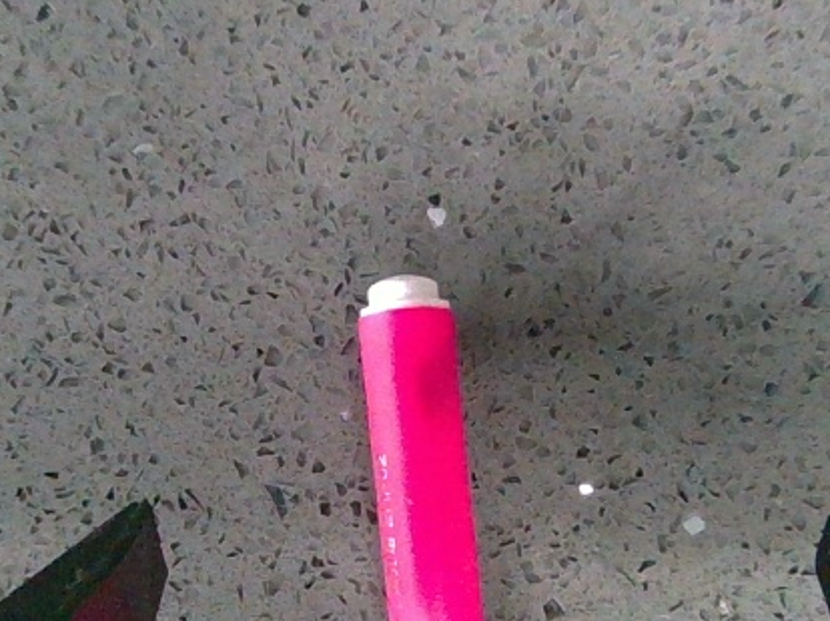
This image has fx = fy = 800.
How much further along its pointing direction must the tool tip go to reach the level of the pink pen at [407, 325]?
3.3 cm

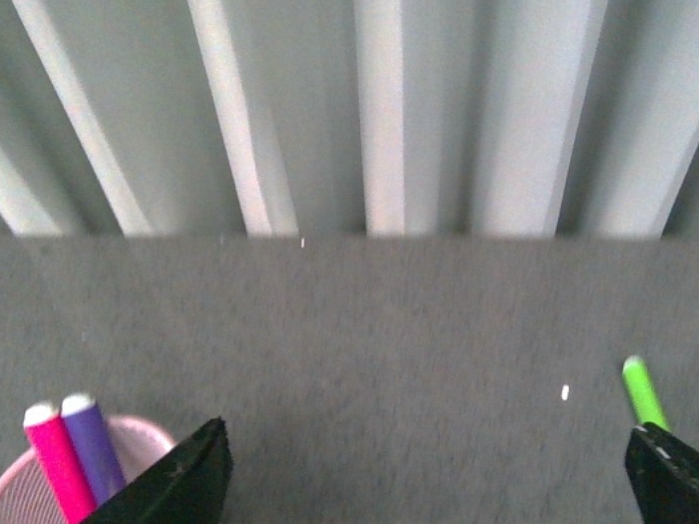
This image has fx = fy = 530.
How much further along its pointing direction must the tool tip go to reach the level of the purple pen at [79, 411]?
10.9 cm

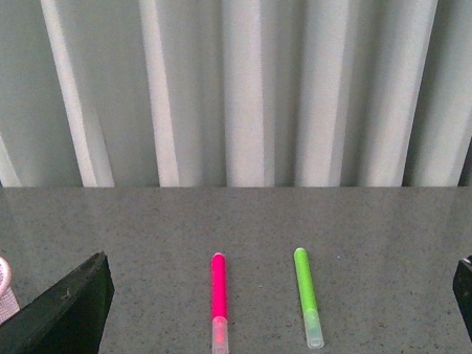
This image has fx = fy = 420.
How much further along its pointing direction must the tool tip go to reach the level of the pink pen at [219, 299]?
23.7 cm

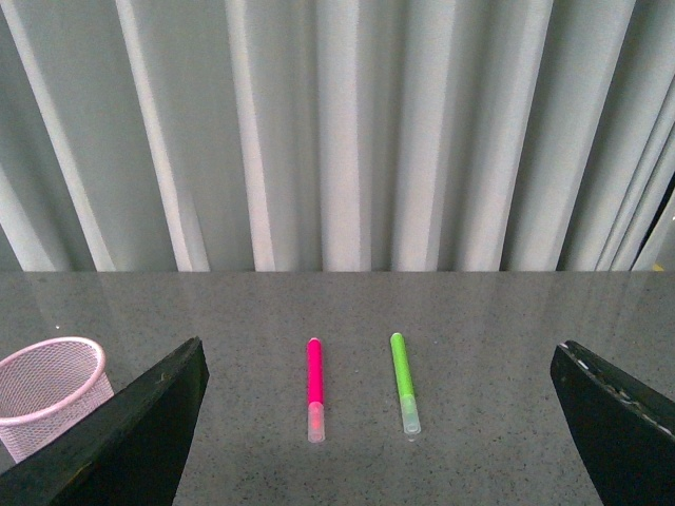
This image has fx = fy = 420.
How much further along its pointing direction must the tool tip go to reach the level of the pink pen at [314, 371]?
25.4 cm

